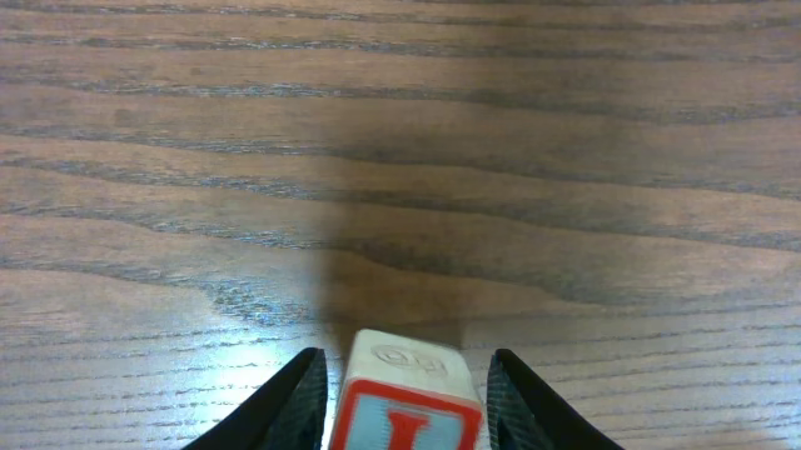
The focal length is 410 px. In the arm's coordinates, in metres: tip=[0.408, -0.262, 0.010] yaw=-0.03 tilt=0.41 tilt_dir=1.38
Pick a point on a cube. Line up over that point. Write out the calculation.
Cube: at (409, 401)
Spot straight below the gripper: (399, 369)
Gap right in the picture ≈ 0.002 m
Gap up in the picture ≈ -0.002 m
Picture right, in the arm's axes = (cos(yaw), sin(yaw)) = (cos(-0.03), sin(-0.03)) = (1.000, -0.030)
Picture up, in the arm's axes = (-sin(yaw), cos(yaw)) = (0.030, 1.000)
Move = gap right · picture right + gap up · picture up = 0.002 · (1.000, -0.030) + (-0.002) · (0.030, 1.000) = (0.002, -0.002) m
New position = tip + move = (0.408, -0.262) + (0.002, -0.002) = (0.410, -0.264) m
Length of the move = √(0.002² + (-0.002)²) = 0.003 m
Already lined up (within 0.02 m)? 0.003 < 0.02, so yes
